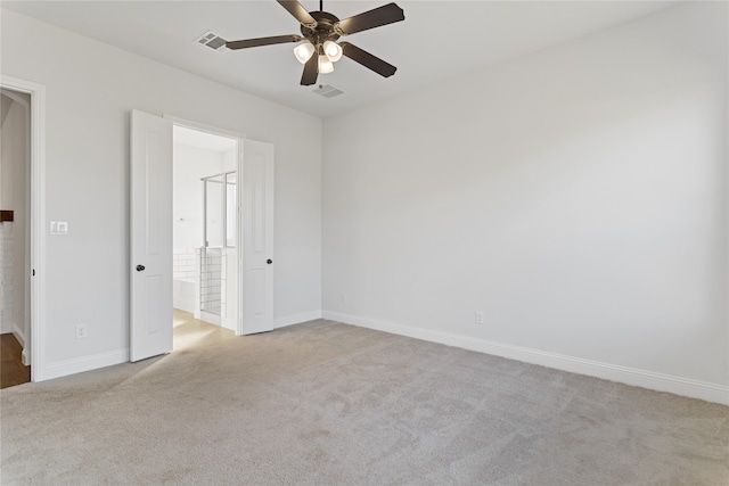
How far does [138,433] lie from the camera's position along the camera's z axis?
2158 mm

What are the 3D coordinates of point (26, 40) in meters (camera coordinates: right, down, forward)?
(-2.69, -1.62, 2.89)

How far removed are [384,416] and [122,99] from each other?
3620mm

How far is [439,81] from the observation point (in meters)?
4.07

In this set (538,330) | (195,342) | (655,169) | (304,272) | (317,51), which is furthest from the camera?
(304,272)

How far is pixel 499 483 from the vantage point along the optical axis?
174 cm

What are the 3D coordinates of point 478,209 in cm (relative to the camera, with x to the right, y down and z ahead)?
(120, -35, 380)

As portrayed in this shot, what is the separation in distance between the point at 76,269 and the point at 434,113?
385cm

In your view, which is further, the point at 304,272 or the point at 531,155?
the point at 304,272

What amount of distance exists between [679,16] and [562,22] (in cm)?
80

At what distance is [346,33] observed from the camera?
2248 mm

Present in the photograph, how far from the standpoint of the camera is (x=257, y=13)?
111 inches

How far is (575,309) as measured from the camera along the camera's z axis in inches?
126

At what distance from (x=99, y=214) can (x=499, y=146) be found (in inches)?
151

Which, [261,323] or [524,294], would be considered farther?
[261,323]

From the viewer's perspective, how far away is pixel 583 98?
3.16m

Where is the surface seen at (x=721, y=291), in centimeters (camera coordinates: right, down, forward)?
(256, 35, 261)

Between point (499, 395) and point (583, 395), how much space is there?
629 mm

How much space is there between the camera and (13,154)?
14.1 feet

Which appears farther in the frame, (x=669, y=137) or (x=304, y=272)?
(x=304, y=272)

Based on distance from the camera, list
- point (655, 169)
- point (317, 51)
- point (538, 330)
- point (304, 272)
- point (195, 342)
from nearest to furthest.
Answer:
point (317, 51) → point (655, 169) → point (538, 330) → point (195, 342) → point (304, 272)

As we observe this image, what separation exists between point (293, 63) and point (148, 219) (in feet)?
6.87

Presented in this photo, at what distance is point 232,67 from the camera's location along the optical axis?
375 cm
